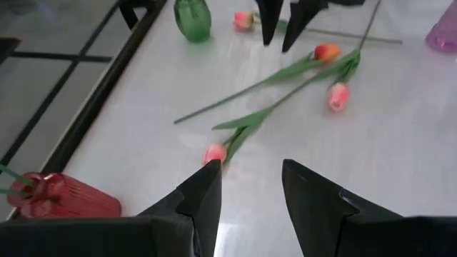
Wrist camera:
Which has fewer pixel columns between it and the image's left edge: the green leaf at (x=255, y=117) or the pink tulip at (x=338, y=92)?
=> the green leaf
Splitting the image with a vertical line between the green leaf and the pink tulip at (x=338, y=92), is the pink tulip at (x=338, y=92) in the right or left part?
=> right
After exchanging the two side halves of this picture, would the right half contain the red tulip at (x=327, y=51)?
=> no
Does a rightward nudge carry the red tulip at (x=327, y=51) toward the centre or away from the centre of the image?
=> away from the centre
